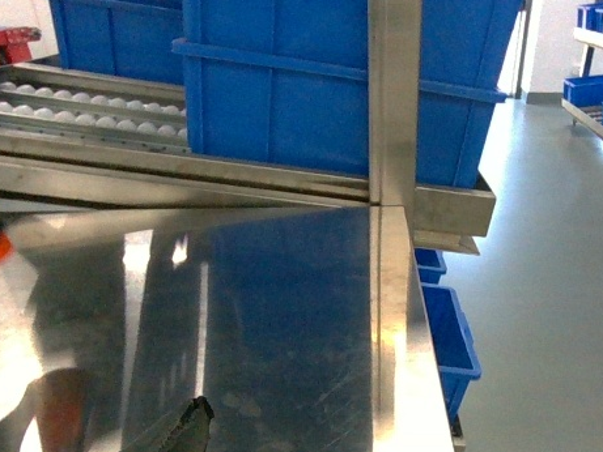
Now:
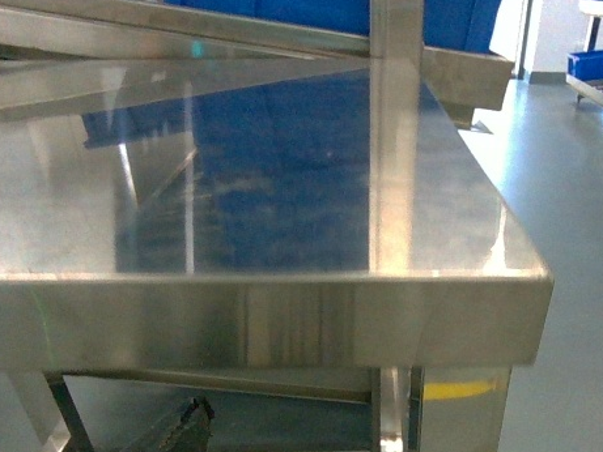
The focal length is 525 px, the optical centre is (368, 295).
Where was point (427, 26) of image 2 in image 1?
[420, 163]
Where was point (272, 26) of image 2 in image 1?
[284, 173]
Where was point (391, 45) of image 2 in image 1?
[387, 192]
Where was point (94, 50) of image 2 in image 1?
[130, 198]
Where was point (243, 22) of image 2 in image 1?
[259, 170]
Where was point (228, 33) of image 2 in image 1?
[245, 179]
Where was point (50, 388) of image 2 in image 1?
out of view
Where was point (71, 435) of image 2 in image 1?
out of view
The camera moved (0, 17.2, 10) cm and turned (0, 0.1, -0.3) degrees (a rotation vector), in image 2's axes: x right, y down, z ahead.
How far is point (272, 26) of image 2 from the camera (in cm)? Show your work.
In image 1: (284, 173)
Lens distortion: small
Corrected for the turn = (284, 173) rotated by (0, -0.1, 0.3) degrees = (284, 173)
Shift in y = 173 − 26 = 147 px
Pixels from centre = 173 − 295 = -122 px
Depth = (focal length × move down − pixels from centre × move ahead) ÷ shift = (525 × 17.2 − (-122) × 10) ÷ 147 = (9030 − (-1220)) ÷ 147 = 10250 ÷ 147 = 69.7 cm
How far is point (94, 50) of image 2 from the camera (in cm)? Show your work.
In image 1: (130, 198)
Lens distortion: small
Corrected for the turn = (130, 198) rotated by (0, -0.1, 0.3) degrees = (129, 197)
Shift in y = 197 − 50 = 147 px
Pixels from centre = 197 − 295 = -98 px
Depth = (focal length × move down − pixels from centre × move ahead) ÷ shift = (525 × 17.2 − (-98) × 10) ÷ 147 = (9030 − (-980)) ÷ 147 = 10010 ÷ 147 = 68.1 cm
